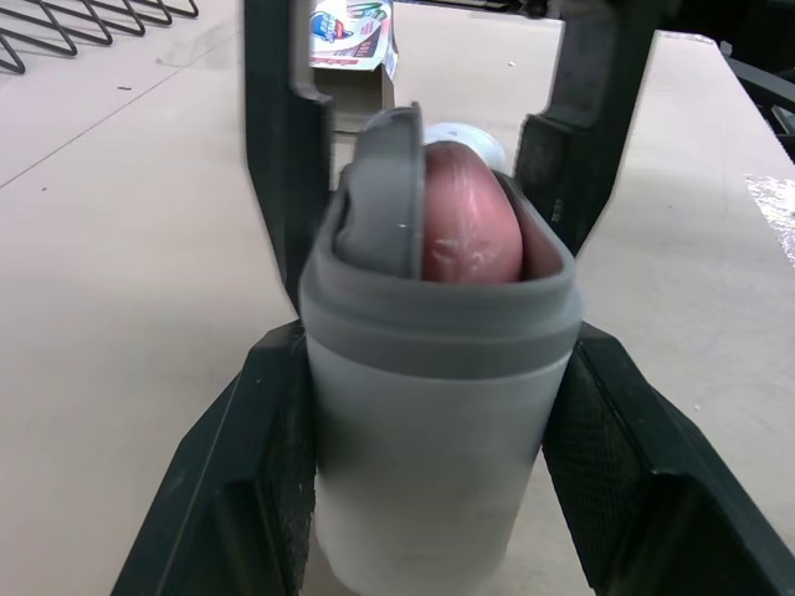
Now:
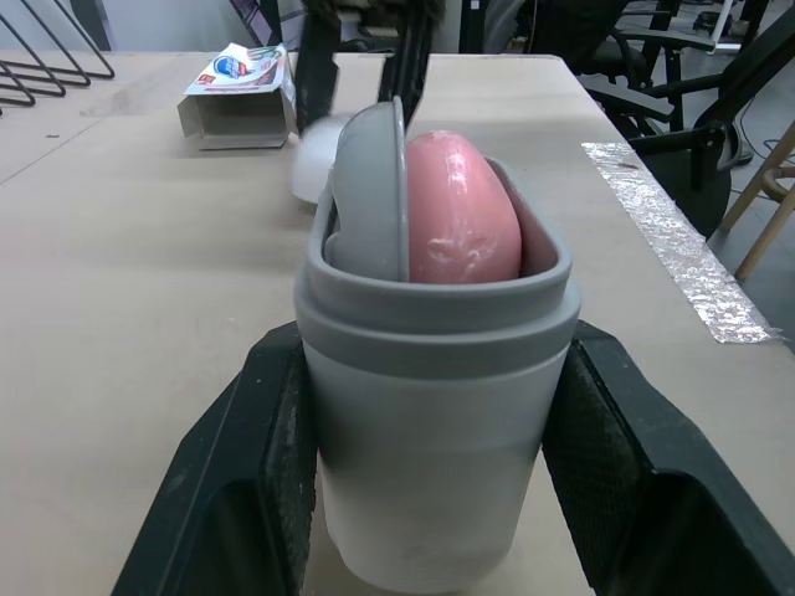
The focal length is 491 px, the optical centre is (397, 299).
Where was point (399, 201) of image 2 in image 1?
moved
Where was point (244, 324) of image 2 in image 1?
hidden
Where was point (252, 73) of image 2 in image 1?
[350, 37]
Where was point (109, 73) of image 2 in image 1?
[193, 11]
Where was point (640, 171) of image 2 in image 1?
out of view
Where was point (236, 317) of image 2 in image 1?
hidden
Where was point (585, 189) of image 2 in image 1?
[748, 247]
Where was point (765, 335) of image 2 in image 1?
out of view
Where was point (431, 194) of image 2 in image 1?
moved
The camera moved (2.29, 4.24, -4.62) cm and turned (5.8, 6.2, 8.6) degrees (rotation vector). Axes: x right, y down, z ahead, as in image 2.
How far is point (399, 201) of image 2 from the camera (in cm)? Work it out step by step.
Same point in image 1: it moved, so can't triangulate
Depth by eye ~ 7.1 cm
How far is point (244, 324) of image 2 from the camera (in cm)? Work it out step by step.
Same point in image 1: hidden, so can't triangulate
Depth by eye ~ 19.3 cm
